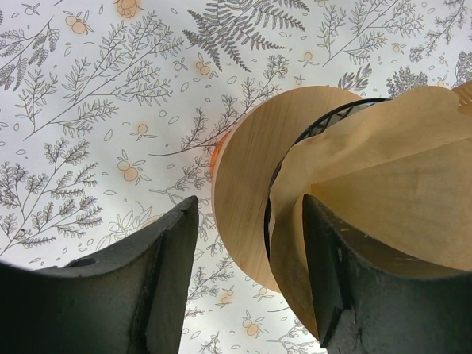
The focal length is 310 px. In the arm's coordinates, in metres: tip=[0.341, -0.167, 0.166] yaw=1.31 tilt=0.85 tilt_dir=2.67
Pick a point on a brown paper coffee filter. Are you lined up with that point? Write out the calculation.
Brown paper coffee filter: at (392, 171)
Going straight down, the gripper lands at: (243, 200)
Gap right in the image ≈ 0.064 m
Gap up in the image ≈ 0.015 m
Image right, in the arm's axes = (cos(yaw), sin(yaw)) = (cos(1.31), sin(1.31)) = (0.258, 0.966)
Image up, in the arm's axes = (-sin(yaw), cos(yaw)) = (-0.966, 0.258)
Move = gap right × image right + gap up × image up = 0.064 × (0.258, 0.966) + 0.015 × (-0.966, 0.258) = (0.002, 0.066) m
New position = tip + move = (0.341, -0.167) + (0.002, 0.066) = (0.343, -0.101) m
Distance to move = √(0.002² + 0.066²) = 0.066 m
Lined up (within 0.02 m)? 0.066 ≥ 0.02, so no
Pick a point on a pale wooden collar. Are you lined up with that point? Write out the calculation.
Pale wooden collar: at (245, 179)
Going straight down, the gripper lands at: (243, 200)
Gap right in the image ≈ 0.000 m
Gap up in the image ≈ 0.010 m
Image right, in the arm's axes = (cos(yaw), sin(yaw)) = (cos(1.31), sin(1.31)) = (0.258, 0.966)
Image up, in the arm's axes = (-sin(yaw), cos(yaw)) = (-0.966, 0.258)
Move = gap right × image right + gap up × image up = 0.000 × (0.258, 0.966) + 0.010 × (-0.966, 0.258) = (-0.010, 0.003) m
New position = tip + move = (0.341, -0.167) + (-0.010, 0.003) = (0.331, -0.164) m
Distance to move = √((-0.010)² + 0.003²) = 0.010 m
Lined up (within 0.02 m)? 0.010 < 0.02, so yes
